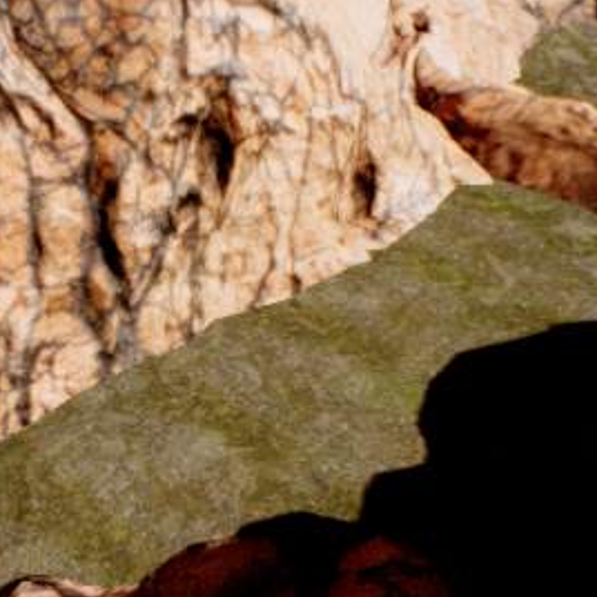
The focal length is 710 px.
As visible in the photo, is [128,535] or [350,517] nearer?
[128,535]

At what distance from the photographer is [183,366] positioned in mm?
12867

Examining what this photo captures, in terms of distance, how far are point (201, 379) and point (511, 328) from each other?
600cm

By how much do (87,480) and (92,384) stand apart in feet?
7.08

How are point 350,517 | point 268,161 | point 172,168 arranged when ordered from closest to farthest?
point 350,517 → point 172,168 → point 268,161

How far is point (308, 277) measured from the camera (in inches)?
589

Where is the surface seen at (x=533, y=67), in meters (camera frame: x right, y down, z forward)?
(6.42, -6.43, 23.53)

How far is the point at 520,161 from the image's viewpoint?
1875 cm

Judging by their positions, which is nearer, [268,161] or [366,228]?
[268,161]

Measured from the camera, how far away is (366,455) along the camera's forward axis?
1168 cm

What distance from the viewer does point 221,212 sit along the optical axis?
13.2m

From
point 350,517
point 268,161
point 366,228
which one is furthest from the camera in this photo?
point 366,228

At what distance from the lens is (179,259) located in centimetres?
1297

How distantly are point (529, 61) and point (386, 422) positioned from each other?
15.3 meters

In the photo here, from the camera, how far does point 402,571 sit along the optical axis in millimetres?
9505

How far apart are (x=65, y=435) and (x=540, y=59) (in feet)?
62.0

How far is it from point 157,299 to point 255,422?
114 inches

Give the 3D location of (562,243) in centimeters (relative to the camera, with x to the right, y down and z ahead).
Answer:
(533, -99, 1681)

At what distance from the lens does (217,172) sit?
42.4 ft

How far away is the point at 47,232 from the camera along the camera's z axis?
11.4 meters

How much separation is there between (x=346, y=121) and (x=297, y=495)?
290 inches

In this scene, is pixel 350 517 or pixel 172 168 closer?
pixel 350 517

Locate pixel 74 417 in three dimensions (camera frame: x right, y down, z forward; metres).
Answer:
(-3.86, 2.06, 11.63)
